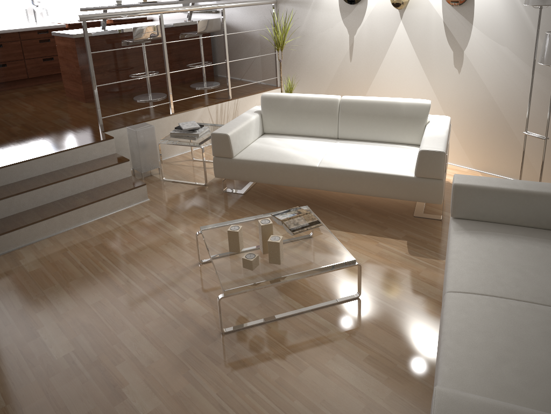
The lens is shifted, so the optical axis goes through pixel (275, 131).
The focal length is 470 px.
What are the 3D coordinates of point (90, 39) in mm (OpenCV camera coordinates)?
(-2114, -1055, 5388)

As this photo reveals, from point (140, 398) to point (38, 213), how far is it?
1922 millimetres

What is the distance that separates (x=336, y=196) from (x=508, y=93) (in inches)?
64.4

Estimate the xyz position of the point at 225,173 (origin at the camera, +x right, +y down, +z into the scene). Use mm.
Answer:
(-401, 337, 3800)

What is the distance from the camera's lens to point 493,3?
376cm

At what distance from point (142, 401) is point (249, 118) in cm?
244

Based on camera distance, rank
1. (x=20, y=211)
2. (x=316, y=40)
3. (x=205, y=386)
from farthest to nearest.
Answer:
(x=316, y=40) > (x=20, y=211) > (x=205, y=386)

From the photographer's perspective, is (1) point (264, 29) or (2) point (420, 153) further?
(1) point (264, 29)

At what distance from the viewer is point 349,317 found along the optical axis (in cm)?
247

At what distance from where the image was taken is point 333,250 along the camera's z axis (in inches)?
104

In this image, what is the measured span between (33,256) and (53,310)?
2.28 feet

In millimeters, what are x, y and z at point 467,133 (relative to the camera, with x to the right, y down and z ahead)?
(1705, 22, 4189)

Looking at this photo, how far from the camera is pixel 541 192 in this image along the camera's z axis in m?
2.48

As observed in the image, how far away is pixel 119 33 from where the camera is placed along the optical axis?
18.4 feet

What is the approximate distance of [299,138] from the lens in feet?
13.3

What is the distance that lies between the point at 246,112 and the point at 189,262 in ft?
5.25

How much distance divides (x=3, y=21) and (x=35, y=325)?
216 inches

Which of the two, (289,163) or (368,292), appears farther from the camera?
(289,163)

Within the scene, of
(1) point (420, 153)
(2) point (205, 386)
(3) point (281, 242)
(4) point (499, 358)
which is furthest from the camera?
(1) point (420, 153)

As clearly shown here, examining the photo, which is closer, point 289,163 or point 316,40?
point 289,163

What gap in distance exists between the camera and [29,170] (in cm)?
374

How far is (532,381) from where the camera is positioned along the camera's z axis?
155 cm

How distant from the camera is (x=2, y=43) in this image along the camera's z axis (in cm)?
628
